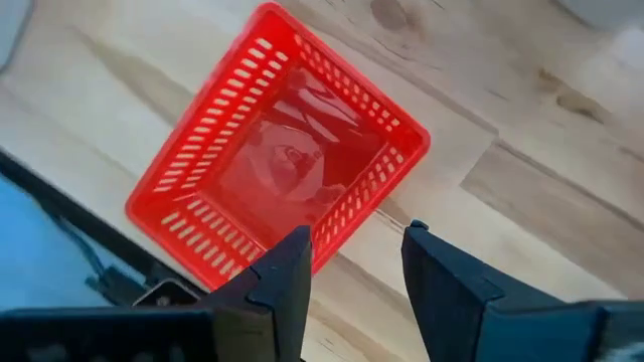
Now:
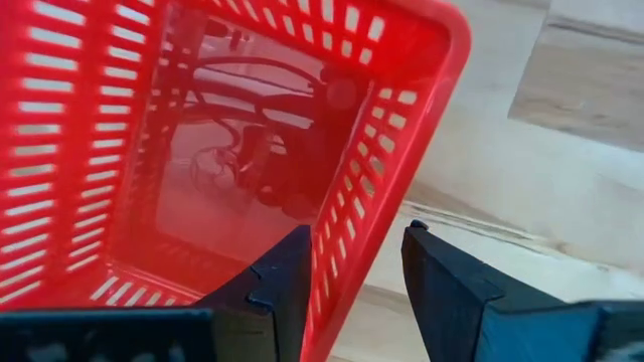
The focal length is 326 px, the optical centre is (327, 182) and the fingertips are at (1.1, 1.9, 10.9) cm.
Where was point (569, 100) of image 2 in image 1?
[496, 188]
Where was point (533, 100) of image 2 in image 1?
[476, 181]
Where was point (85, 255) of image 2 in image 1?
[191, 183]
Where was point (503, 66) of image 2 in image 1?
[464, 157]
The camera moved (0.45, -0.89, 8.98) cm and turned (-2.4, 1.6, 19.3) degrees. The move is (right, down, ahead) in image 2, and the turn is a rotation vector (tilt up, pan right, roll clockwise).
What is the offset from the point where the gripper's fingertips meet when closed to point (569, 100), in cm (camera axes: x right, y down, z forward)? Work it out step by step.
Same point in image 1: (496, 188)
Lens distortion: small
Corrected for the turn = (496, 188) rotated by (2.4, -1.6, -19.3) degrees = (476, 120)
Disparity in x = 476 - 569 = -93 px
Pixels from centre = 476 - 327 = 149 px
Depth = (focal length × move right - pixels from centre × move ahead) / disparity = (326 × 0.45 - 149 × 8.98) / (-93) = (146.7 - 1338.02) / (-93) = -1191.32 / (-93) = 12.8 cm
Right of the camera = (x - centre x) × depth / focal length = (569 - 327) × 12.8 / 326 = 9.5 cm
Down from the camera = (y - centre y) × depth / focal length = (100 - 182) × 12.8 / 326 = -3.2 cm
From the fingertips = (right, down, depth) - fingertips = (9.5, -3.2, 12.8) - (1.1, 1.9, 10.9) = (8.4, -5.1, 1.9) cm
Between the fingers? no
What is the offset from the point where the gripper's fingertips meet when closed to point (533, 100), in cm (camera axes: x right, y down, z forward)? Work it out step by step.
Same point in image 1: (476, 181)
Lens distortion: small
Corrected for the turn = (476, 181) rotated by (2.4, -1.6, -19.3) degrees = (455, 120)
Disparity in x = 455 - 533 = -78 px
Pixels from centre = 455 - 327 = 128 px
Depth = (focal length × move right - pixels from centre × move ahead) / disparity = (326 × 0.45 - 128 × 8.98) / (-78) = (146.7 - 1149.44) / (-78) = -1002.74 / (-78) = 12.9 cm
Right of the camera = (x - centre x) × depth / focal length = (533 - 327) × 12.9 / 326 = 8.2 cm
Down from the camera = (y - centre y) × depth / focal length = (100 - 182) × 12.9 / 326 = -3.2 cm
From the fingertips = (right, down, depth) - fingertips = (8.2, -3.2, 12.9) - (1.1, 1.9, 10.9) = (7.1, -5.1, 2.0) cm
Between the fingers? no
